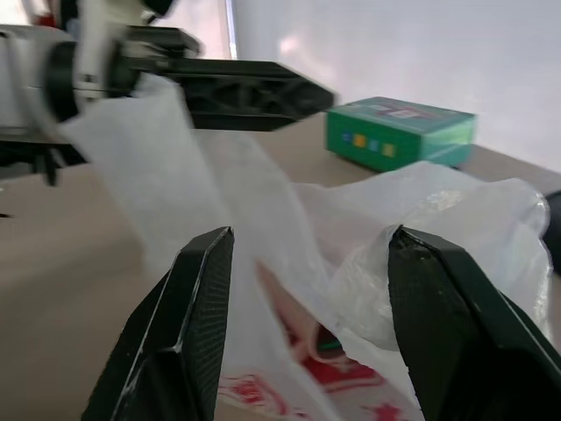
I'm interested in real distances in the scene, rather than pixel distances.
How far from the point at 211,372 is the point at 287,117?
11.3 centimetres

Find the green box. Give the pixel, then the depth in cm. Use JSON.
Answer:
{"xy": [398, 132], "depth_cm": 44.9}

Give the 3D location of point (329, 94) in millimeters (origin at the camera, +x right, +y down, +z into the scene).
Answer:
(22, -53, 152)

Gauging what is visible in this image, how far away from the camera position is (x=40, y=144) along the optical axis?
0.183 m

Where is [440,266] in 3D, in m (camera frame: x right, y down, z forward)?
(0.033, 0.011, 0.071)

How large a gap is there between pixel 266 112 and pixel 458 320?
118 millimetres

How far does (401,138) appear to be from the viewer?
1.466ft

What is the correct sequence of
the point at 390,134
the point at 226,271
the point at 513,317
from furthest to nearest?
the point at 390,134 > the point at 226,271 > the point at 513,317

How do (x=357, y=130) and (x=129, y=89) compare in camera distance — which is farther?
(x=357, y=130)

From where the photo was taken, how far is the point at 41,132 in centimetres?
17.1

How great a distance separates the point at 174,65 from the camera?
0.153 meters

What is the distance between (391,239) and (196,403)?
64 mm

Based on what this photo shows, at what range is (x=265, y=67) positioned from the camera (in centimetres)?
14.8

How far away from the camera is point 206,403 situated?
2.62 inches

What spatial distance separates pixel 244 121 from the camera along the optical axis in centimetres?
15.6

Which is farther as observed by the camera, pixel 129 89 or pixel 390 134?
pixel 390 134

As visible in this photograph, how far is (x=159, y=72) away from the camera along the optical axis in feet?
0.501

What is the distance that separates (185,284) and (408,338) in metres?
0.052
